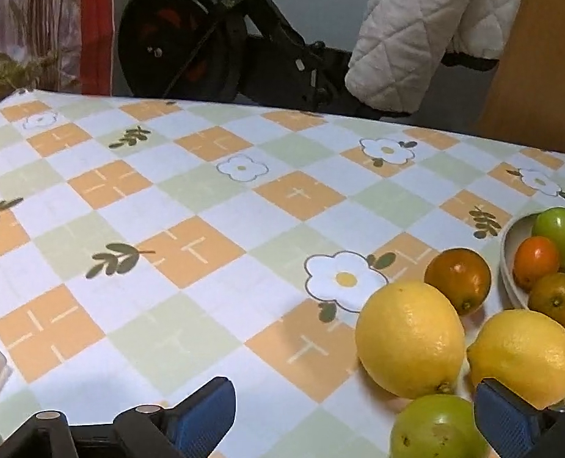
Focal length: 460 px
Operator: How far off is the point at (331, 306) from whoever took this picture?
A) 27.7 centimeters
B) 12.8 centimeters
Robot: A
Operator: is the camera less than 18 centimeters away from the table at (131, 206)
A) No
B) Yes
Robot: A
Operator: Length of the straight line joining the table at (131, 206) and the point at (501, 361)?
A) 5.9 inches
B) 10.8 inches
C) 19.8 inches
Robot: B
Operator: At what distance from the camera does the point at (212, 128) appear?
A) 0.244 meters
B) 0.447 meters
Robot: B
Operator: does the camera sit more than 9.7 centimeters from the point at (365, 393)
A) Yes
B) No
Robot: A
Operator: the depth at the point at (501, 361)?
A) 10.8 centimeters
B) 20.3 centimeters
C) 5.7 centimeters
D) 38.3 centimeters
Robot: B
